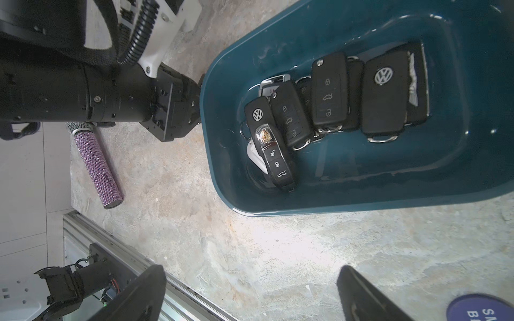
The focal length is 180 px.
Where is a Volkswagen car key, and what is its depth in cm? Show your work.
Position in the image: (329, 90)
Edge pixels: (311, 92), (347, 92)
Size in pixels = 347 - 311 = 36 px
Real size ~ 3.4 cm
Distance from the camera = focal length * real size / size in pixels = 180 * 3.4 / 36 = 17.0 cm
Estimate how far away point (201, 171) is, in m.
0.308
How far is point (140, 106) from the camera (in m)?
0.199
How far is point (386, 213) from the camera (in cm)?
18.7
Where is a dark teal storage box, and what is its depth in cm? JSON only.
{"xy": [448, 162], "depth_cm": 15.7}
